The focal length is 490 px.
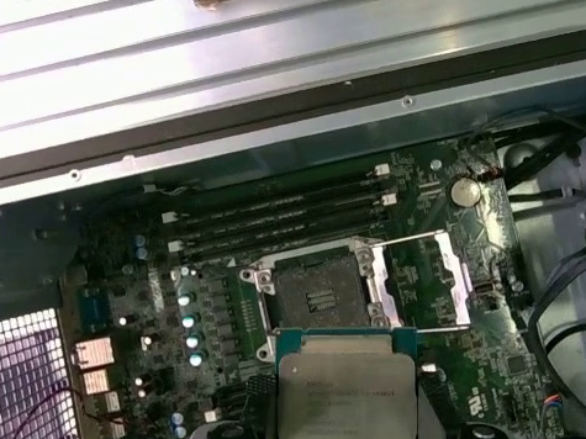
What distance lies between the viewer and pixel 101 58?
380 millimetres

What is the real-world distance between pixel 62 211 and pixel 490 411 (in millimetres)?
303

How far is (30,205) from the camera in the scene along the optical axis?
0.832ft

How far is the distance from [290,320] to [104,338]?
4.74 inches

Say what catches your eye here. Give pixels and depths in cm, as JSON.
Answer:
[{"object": "cpu cover", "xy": [426, 278], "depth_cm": 33.6}]

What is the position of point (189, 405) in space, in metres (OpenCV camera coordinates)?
(-0.071, 0.127, 0.342)

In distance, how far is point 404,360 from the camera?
0.15m

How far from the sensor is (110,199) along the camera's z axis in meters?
0.30

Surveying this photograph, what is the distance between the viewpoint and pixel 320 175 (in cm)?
34.2

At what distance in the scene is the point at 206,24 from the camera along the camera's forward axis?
375 mm

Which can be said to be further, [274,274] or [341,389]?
[274,274]

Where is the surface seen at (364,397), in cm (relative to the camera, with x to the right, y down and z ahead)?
(2.2, 5.5, 15.1)

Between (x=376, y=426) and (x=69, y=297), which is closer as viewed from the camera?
(x=376, y=426)

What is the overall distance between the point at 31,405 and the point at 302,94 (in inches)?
8.92

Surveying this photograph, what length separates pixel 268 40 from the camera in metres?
0.37

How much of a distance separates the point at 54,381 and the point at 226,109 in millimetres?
208

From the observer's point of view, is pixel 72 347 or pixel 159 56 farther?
pixel 159 56

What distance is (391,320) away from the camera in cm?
32.8
